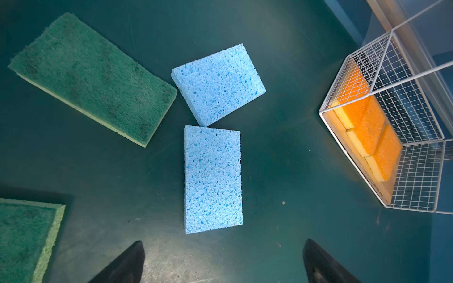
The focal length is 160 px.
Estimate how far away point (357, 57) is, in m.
0.380
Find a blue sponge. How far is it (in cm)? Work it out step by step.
Position in the image: (213, 193)
Edge pixels: (185, 179), (241, 179)
Size in the image = 241 - 185 = 56 px
Physical size ~ 7.3 cm
Depth = focal length * physical size / size in the image = 160 * 7.3 / 56 = 20.9 cm
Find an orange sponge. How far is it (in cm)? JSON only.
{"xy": [381, 161], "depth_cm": 33.4}
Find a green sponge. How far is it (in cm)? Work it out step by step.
Position in the image: (71, 62)
Edge pixels: (75, 108), (114, 45)
Size in the image = sqrt((114 - 75)**2 + (108 - 45)**2) = 74 px
Physical size ~ 7.7 cm
Depth = focal length * physical size / size in the image = 160 * 7.7 / 74 = 16.6 cm
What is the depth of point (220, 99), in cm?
21.3
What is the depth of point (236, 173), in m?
0.212
